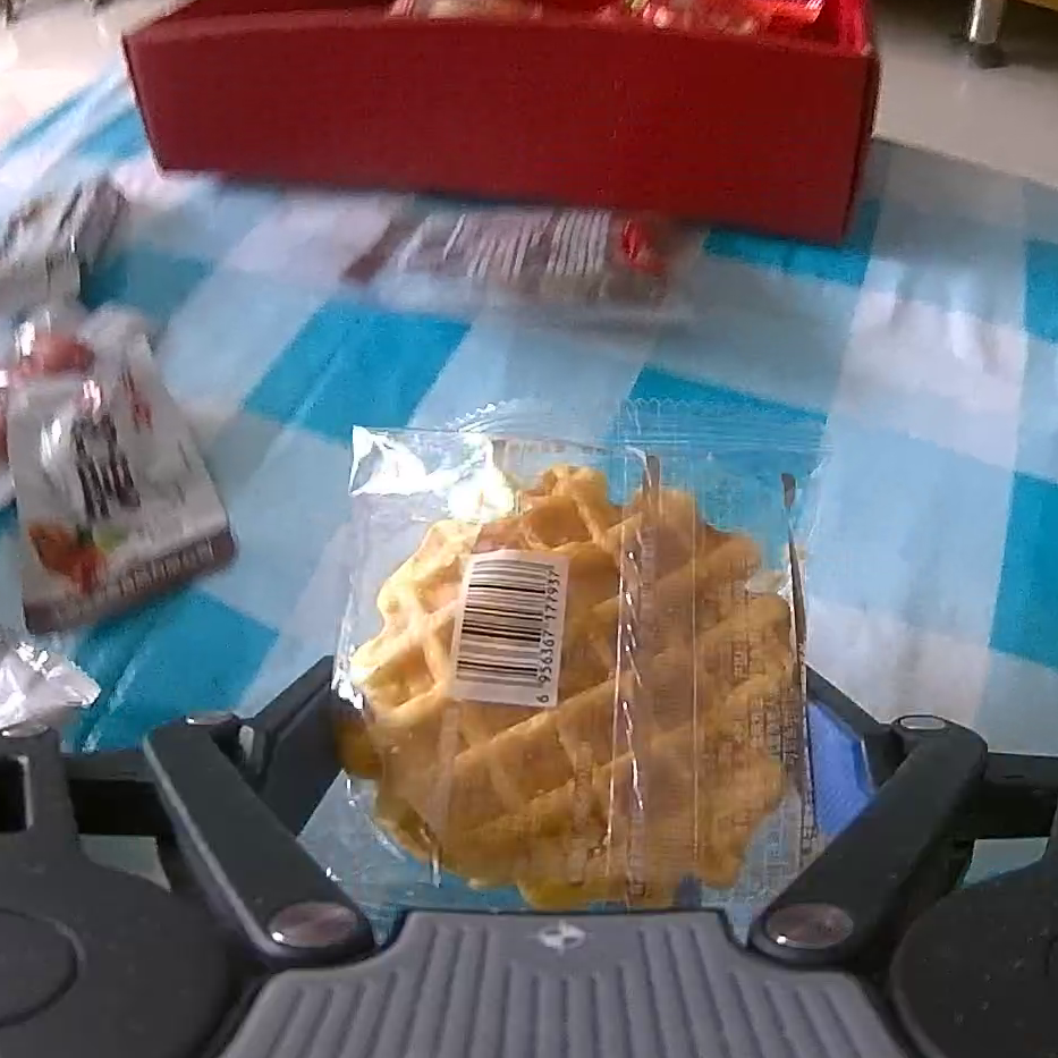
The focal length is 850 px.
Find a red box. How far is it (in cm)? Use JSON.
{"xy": [290, 76], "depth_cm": 27.3}
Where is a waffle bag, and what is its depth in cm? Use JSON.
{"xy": [574, 640], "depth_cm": 12.3}
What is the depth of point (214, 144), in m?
0.304
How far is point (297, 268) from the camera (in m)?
0.286
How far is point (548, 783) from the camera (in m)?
0.113
